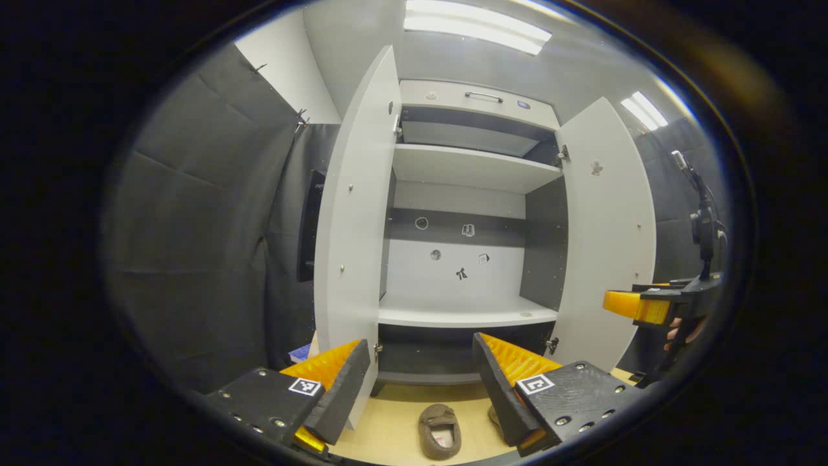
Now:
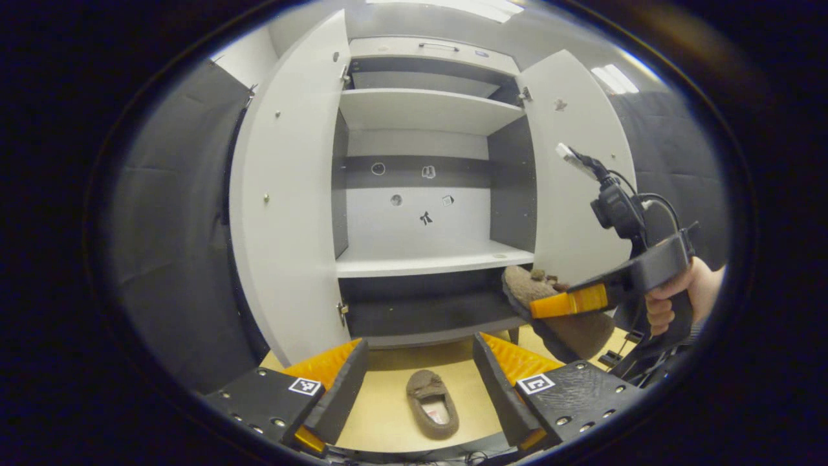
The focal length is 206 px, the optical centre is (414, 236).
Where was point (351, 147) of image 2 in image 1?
[397, 199]
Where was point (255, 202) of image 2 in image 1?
[335, 271]
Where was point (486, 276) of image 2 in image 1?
[511, 333]
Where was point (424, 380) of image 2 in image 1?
[438, 412]
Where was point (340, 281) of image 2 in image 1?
[380, 326]
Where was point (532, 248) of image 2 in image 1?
[556, 307]
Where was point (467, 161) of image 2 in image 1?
[504, 220]
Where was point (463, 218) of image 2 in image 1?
[496, 276]
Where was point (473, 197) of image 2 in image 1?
[507, 256]
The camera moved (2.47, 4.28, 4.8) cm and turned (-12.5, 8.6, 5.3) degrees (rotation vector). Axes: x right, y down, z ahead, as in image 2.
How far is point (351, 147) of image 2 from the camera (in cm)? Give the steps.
Same point in image 1: (397, 199)
Lens distortion: too large to triangulate
Depth by eye ≈ 56.6 cm
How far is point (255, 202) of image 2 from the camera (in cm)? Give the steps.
Same point in image 1: (335, 271)
Lens distortion: too large to triangulate
Depth by eye ≈ 12.6 cm
